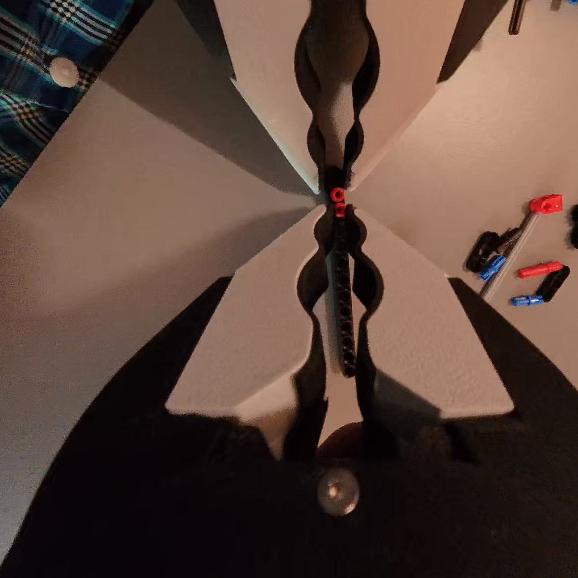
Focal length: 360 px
**Question:** Please tell me the depth of the pale grey tabletop at column 145, row 231 as seen from the camera. Answer in centimetres. Just the number.
**Answer:** 16.1

**Question:** Tell me the distance from the viewpoint to the spot at column 111, row 490. Answer in centimetres. Just the number.
**Answer:** 6.2

**Question:** Tell me if the spot at column 379, row 135 is nearer to the camera than 6.7cm. Yes or no?
**Answer:** no

**Question:** How do the spot at column 39, row 43 and the spot at column 479, row 223 compare, which is closer to the camera?
**Answer:** spot at column 39, row 43

**Question:** Of the spot at column 151, row 133 and the spot at column 300, row 406, which one is farther from the camera?
**Answer:** spot at column 151, row 133

**Question:** How far does the spot at column 210, row 172 sit from the pale grey tabletop at column 145, row 231 in centimetres? Just the number.
**Answer:** 3.7

**Question:** Checking: how far is the spot at column 210, row 172 from my camera right now in centimetres? Just the number.
**Answer:** 15.4

**Question:** Can you estimate how far the spot at column 111, row 490 is from the spot at column 479, row 223 in centimetres? Just the number.
**Answer:** 17.5

